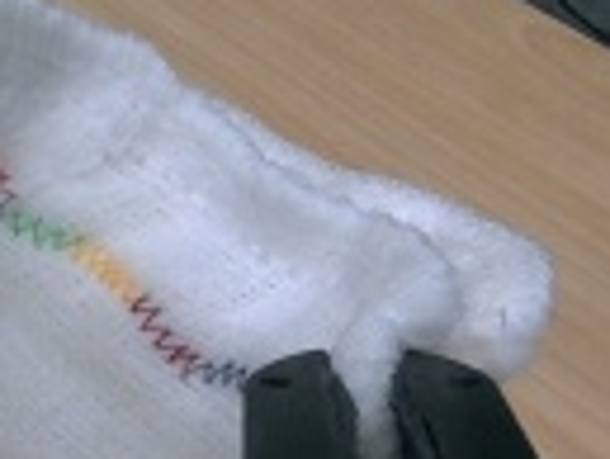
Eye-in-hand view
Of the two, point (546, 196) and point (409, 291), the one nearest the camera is point (409, 291).
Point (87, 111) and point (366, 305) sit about 41 mm from each other.
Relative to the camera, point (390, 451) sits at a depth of 92 mm.
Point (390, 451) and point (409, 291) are 17 mm apart.
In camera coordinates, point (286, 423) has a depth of 84 mm.
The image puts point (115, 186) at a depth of 117 mm.
